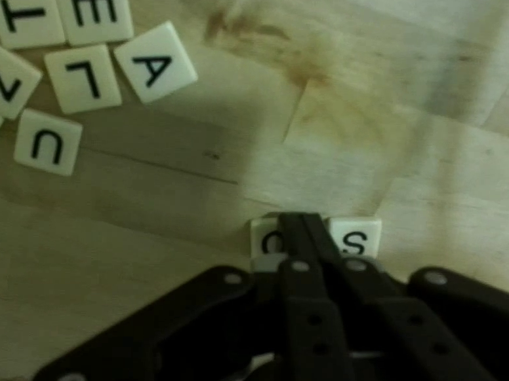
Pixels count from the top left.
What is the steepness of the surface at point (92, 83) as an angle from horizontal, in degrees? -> 1 degree.
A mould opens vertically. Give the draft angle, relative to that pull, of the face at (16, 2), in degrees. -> 88 degrees.
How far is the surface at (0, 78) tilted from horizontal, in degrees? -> 1 degree.
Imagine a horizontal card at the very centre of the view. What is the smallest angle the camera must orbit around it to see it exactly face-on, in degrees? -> 30 degrees.
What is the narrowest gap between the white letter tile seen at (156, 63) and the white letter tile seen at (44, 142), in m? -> 0.022 metres.
